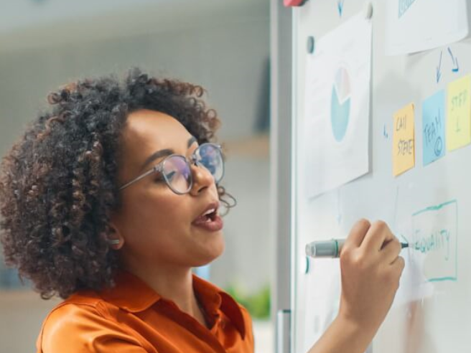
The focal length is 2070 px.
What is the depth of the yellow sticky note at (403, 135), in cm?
241.2
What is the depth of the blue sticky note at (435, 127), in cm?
233.9
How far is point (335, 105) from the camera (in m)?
2.620
